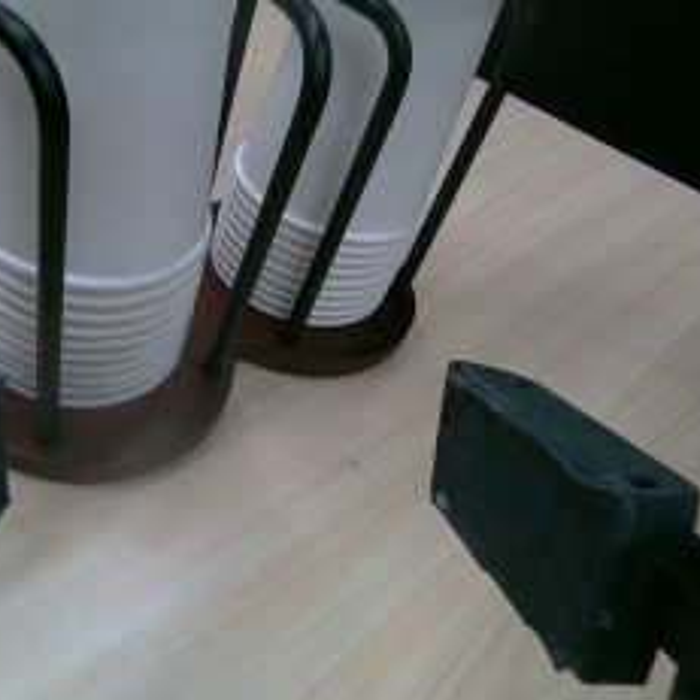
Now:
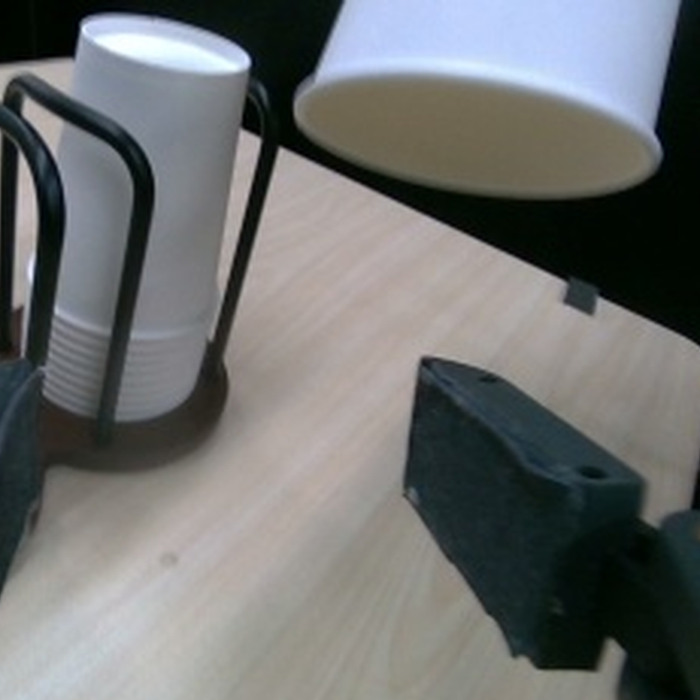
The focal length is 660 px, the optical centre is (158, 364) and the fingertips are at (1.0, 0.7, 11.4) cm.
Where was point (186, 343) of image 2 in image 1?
[395, 252]
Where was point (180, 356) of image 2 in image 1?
[387, 263]
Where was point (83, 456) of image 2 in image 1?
[270, 353]
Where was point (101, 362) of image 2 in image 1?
[305, 260]
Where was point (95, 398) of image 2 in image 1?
[291, 299]
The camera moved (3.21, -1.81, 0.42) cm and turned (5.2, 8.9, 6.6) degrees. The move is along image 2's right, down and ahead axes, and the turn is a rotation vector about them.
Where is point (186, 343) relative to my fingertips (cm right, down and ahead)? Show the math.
In image 1: (395, 252)
Lens distortion: small
With the camera's turn undone = (395, 252) rotated by (-5.2, -8.9, -6.6) degrees = (272, 297)
Disparity in x = 272 - 186 = 86 px
Pixels from centre = 272 - 158 = 114 px
Depth = (focal length * move right - pixels from centre * move ahead) / disparity = (660 * 3.21 - 114 * 0.42) / 86 = (2118.6 - 47.88) / 86 = 2070.72 / 86 = 24.1 cm
Right of the camera = (x - centre x) * depth / focal length = (186 - 158) * 24.1 / 660 = 1.0 cm
Down from the camera = (y - centre y) * depth / focal length = (343 - 364) * 24.1 / 660 = -0.8 cm
Offset = (right, down, depth) - fingertips = (1.0, -0.8, 24.1) - (1.0, 0.7, 11.4) = (0.0, -1.5, 12.7) cm
Between the fingers? no
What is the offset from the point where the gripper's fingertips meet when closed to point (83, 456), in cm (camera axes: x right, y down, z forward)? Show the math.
In image 1: (270, 353)
Lens distortion: small
With the camera's turn undone = (270, 353) rotated by (-5.2, -8.9, -6.6) degrees = (168, 406)
Disparity in x = 168 - 83 = 85 px
Pixels from centre = 168 - 158 = 10 px
Depth = (focal length * move right - pixels from centre * move ahead) / disparity = (660 * 3.21 - 10 * 0.42) / 85 = (2118.6 - 4.2) / 85 = 2114.4 / 85 = 24.9 cm
Right of the camera = (x - centre x) * depth / focal length = (83 - 158) * 24.9 / 660 = -2.8 cm
Down from the camera = (y - centre y) * depth / focal length = (456 - 364) * 24.9 / 660 = 3.5 cm
Offset = (right, down, depth) - fingertips = (-2.8, 3.5, 24.9) - (1.0, 0.7, 11.4) = (-3.8, 2.8, 13.5) cm
Between the fingers? no
